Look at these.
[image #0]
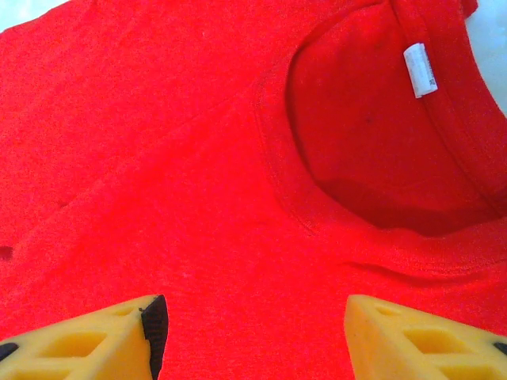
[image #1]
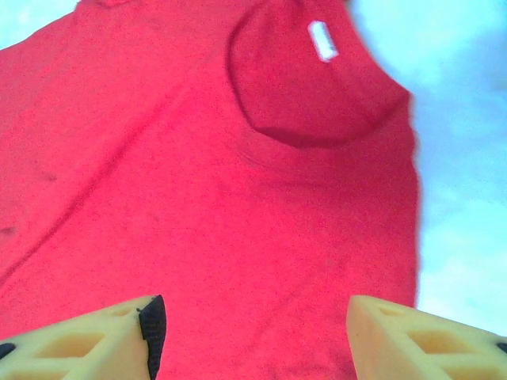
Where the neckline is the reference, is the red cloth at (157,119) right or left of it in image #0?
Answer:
Left
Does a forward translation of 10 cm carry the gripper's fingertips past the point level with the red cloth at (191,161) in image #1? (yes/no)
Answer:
No
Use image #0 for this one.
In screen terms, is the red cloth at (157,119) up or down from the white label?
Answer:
Down
